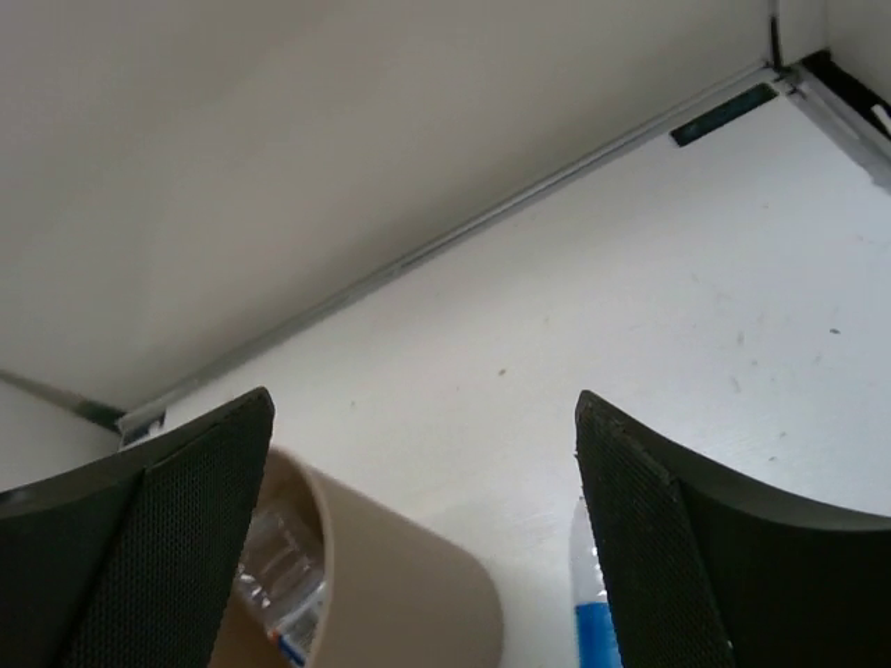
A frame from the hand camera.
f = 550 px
[INFO] the bottle at (595, 633) sideways correction: Right by 11.2 centimeters.
